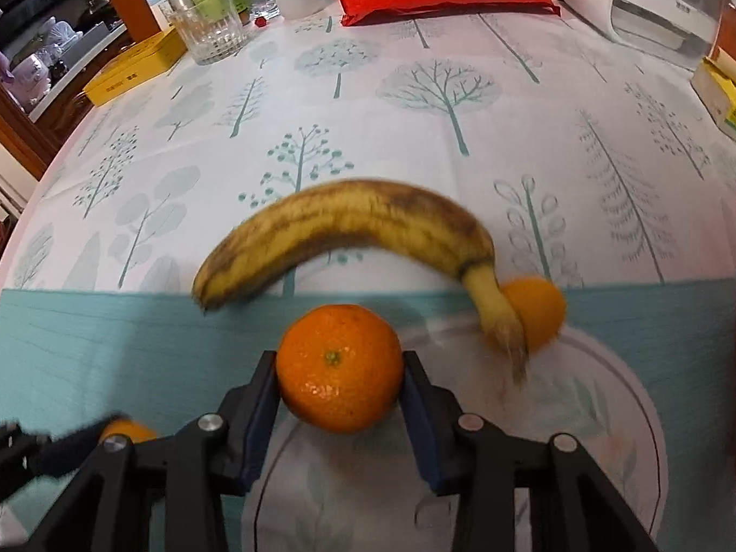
The small orange fruit at (339, 365) measures 4.2 centimetres across.
The estimated depth of the small orange fruit at (339, 365) from the camera is 10.0 centimetres.
